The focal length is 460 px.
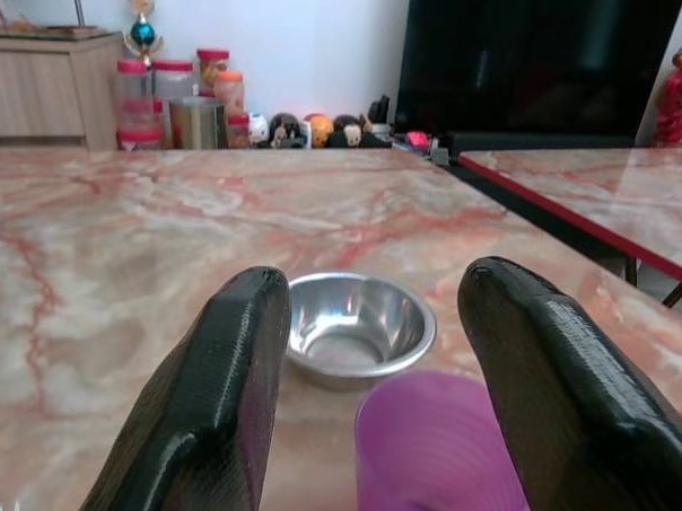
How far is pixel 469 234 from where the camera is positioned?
585 mm

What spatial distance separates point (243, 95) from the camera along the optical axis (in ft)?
4.445

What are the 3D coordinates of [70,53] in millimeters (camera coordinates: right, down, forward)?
(-512, -383, 855)

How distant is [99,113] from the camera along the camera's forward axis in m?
1.012

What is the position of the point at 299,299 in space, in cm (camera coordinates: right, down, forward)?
(-3.2, 3.5, 36.0)

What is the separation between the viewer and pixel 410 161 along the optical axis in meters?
0.900

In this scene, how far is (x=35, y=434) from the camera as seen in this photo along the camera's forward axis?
27.6 cm

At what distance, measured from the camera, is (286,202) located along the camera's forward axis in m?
0.647

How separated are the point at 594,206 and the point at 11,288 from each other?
0.773 meters

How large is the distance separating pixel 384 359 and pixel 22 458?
233 mm

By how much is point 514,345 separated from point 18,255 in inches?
20.81

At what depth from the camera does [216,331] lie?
0.070 m

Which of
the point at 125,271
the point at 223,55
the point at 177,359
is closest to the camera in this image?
the point at 177,359

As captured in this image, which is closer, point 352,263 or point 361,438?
point 361,438

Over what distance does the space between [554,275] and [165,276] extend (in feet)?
1.340

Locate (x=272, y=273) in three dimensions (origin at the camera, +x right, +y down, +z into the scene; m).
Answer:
(-0.014, 0.004, 0.096)

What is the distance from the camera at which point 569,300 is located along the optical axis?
0.076 meters

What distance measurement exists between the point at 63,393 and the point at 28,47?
0.814 m

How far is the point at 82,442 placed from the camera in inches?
10.75

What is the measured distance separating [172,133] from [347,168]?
2.084 ft

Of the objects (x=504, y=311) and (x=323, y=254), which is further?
(x=323, y=254)

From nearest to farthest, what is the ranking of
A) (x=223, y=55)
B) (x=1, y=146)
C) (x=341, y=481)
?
(x=341, y=481) < (x=1, y=146) < (x=223, y=55)

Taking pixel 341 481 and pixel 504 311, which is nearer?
pixel 504 311
